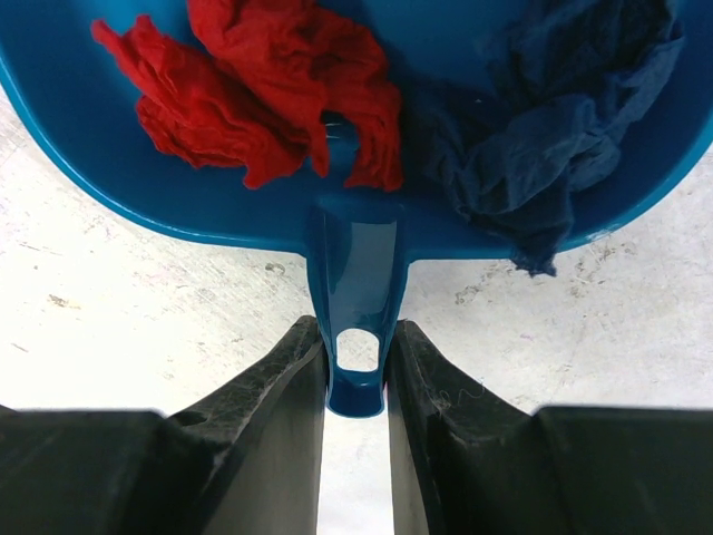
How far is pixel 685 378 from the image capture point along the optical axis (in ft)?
0.649

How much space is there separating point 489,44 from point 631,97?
28 mm

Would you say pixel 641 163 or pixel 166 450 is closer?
pixel 166 450

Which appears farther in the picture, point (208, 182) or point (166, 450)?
point (208, 182)

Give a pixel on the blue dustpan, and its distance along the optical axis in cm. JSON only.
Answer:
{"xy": [120, 167], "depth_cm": 8.9}

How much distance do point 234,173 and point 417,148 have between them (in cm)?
3.7

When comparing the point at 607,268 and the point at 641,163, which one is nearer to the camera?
the point at 641,163

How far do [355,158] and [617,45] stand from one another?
0.163ft

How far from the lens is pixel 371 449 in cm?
25.9

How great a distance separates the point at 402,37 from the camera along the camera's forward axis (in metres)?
0.093

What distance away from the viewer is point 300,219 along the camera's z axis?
0.093m

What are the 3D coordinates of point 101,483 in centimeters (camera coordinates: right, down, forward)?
(-1.7, 1.4, 3.2)

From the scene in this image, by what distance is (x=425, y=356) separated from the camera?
107mm

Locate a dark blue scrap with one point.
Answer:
(544, 124)

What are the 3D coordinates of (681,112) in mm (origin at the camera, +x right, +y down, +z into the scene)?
(52, -25, 75)

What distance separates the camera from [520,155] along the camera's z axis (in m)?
0.078

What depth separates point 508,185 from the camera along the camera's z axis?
0.265ft

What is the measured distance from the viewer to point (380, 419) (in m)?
0.232
